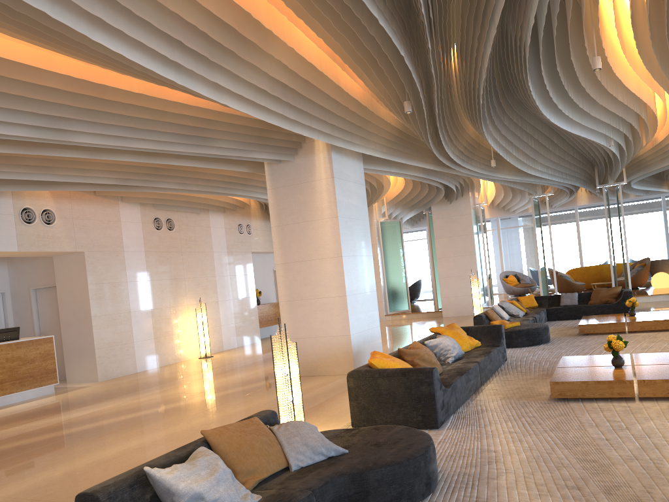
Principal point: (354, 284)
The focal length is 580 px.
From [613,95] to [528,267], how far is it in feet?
53.9

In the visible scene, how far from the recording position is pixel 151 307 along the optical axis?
12.9 metres

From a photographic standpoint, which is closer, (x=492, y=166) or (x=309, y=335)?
(x=309, y=335)

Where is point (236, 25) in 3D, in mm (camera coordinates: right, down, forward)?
(-1059, -2326, 5212)

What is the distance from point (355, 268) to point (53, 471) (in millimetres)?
5360

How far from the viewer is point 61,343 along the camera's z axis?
483 inches

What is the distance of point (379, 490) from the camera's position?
355 cm

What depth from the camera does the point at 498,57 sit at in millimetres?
7681

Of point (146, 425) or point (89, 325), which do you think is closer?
point (146, 425)

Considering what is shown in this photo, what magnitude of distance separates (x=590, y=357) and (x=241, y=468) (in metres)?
5.14

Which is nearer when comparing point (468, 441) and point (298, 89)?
point (468, 441)

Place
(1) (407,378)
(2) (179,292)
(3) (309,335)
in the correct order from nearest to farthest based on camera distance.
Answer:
(1) (407,378)
(3) (309,335)
(2) (179,292)

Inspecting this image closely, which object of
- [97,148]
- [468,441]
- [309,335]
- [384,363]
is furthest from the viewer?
[309,335]

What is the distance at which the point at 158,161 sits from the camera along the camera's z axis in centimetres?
857

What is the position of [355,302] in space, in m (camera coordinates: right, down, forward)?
(0.01, 0.30, 9.39)

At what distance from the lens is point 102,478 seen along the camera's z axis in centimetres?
503

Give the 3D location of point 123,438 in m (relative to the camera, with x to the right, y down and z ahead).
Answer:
(-2.58, 1.72, 6.47)

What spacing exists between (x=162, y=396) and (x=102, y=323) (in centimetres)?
355

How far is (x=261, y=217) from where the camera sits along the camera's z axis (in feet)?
56.9

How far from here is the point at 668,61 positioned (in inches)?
327

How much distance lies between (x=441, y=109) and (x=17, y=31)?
5.86 m

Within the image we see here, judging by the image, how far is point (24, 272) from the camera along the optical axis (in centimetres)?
1249

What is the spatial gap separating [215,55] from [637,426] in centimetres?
503
